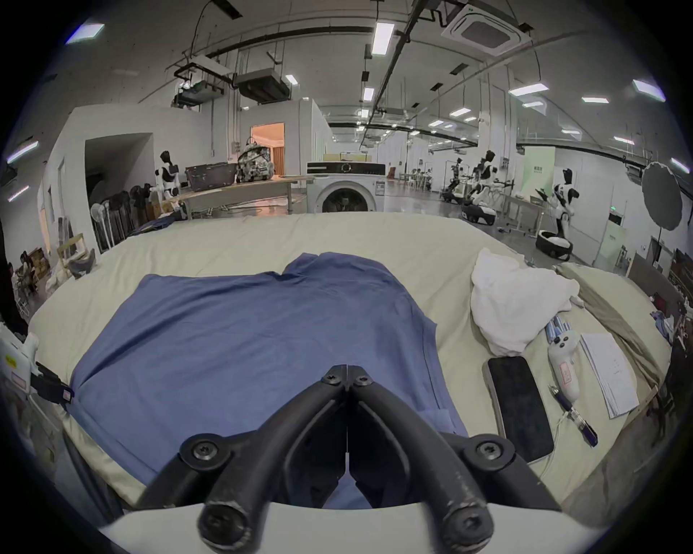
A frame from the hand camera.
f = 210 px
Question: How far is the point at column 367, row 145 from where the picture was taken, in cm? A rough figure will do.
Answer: 628 cm

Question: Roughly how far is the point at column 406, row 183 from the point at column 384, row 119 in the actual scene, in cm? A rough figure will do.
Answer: 261 cm

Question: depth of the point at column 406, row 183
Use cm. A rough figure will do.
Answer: 652 cm

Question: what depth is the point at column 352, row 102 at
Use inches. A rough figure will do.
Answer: 221 in

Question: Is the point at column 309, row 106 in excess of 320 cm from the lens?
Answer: yes

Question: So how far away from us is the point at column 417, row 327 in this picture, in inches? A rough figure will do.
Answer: 11 in

